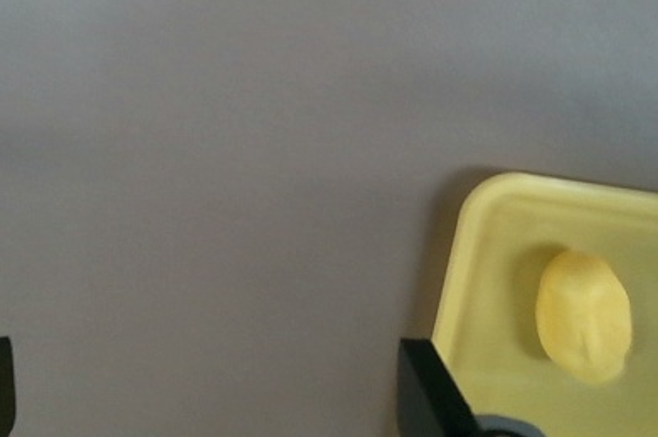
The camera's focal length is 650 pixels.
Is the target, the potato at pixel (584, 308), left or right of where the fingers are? right
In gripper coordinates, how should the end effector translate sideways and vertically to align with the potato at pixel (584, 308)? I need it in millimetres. 230 millimetres right, then 74 millimetres down
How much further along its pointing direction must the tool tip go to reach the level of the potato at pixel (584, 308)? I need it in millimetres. 253 millimetres
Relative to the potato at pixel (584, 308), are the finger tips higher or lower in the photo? lower
